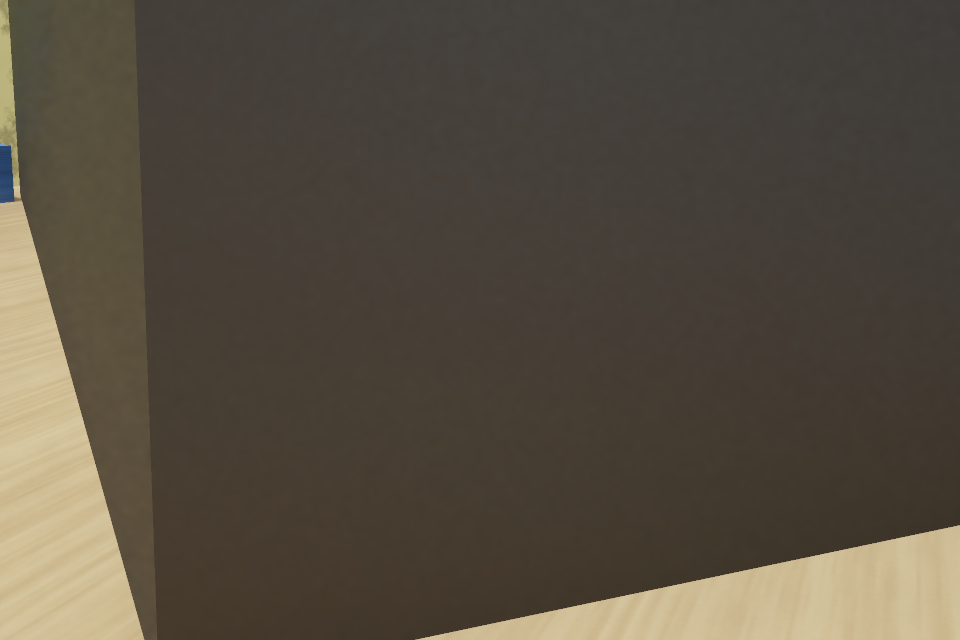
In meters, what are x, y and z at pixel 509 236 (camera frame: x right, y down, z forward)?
(0.003, -0.009, 0.117)

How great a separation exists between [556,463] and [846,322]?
0.154 ft

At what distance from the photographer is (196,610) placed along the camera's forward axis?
111 mm

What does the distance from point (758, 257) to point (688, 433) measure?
0.024m

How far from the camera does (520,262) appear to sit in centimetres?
11.8

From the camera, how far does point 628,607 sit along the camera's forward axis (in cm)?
13.4

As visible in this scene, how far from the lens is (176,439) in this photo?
0.106m

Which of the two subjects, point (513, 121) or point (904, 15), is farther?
point (904, 15)

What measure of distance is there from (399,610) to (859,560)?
2.76 inches

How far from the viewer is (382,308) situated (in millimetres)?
112

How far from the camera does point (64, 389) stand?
208 millimetres

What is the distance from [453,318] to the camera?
11.6 cm

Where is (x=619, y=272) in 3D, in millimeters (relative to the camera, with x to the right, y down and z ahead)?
(17, -6, 124)

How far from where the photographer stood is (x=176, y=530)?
4.26 inches

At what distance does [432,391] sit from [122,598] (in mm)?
50

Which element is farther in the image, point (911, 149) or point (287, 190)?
point (911, 149)

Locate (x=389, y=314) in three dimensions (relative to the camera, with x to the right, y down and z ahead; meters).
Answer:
(-0.010, -0.001, 0.113)

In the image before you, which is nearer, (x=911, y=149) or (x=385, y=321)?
(x=385, y=321)

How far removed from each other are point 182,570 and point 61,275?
13.2 centimetres

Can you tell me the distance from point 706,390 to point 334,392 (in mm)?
50

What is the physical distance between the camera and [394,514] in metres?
0.119
